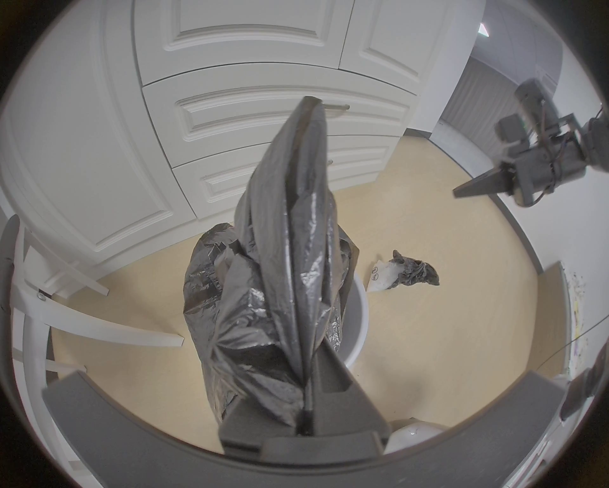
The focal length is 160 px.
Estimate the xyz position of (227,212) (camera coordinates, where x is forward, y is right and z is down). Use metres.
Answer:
(0.487, -0.239, -0.103)

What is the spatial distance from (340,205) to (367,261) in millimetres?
259

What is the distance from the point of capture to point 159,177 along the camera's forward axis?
0.28m

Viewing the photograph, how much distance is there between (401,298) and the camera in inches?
18.68

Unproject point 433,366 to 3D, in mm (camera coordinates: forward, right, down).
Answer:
(362, 420, 389)

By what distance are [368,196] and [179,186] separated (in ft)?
2.35

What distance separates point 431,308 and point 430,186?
845 mm

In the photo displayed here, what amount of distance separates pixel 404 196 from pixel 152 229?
1064 millimetres

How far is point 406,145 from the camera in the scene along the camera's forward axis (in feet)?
3.99

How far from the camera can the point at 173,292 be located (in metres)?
0.40

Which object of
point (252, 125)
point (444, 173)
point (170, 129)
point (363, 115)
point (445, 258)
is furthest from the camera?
point (444, 173)

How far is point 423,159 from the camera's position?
1126 millimetres

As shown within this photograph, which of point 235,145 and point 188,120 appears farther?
point 235,145

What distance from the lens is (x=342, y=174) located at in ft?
1.98

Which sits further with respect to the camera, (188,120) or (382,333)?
(382,333)

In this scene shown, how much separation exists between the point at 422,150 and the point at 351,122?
1.44m

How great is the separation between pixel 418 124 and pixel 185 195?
84.05 inches

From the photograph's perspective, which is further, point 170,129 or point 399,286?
point 399,286

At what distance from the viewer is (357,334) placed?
0.20 meters

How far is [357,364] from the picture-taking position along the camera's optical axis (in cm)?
36.4

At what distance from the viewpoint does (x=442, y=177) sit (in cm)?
102.6

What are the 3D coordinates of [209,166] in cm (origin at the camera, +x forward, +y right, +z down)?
(33.4, -22.0, -18.5)

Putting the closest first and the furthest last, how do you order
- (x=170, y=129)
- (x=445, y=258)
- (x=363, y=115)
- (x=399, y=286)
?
(x=170, y=129) → (x=363, y=115) → (x=399, y=286) → (x=445, y=258)
